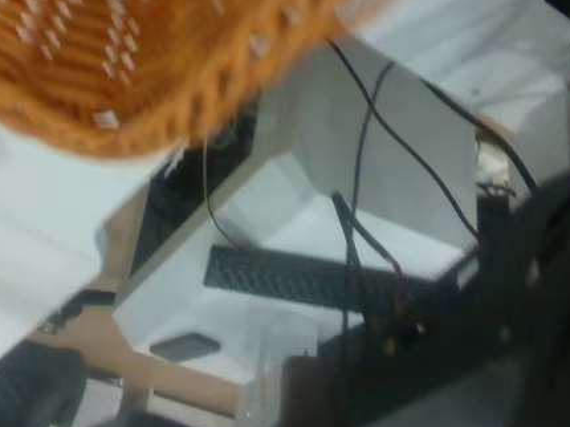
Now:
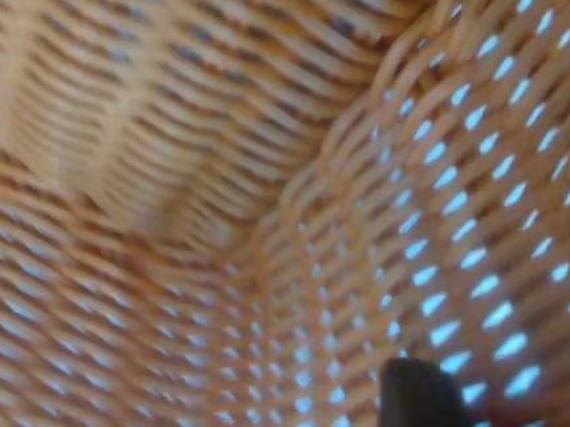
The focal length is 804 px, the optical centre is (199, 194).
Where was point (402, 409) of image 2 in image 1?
on the gripper
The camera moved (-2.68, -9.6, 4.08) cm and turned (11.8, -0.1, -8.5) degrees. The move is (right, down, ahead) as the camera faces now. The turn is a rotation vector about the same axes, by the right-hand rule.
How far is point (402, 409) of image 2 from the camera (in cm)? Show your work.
Match in image 1: it moves with the camera, so can't triangulate
Estimated depth ≈ 11.0 cm
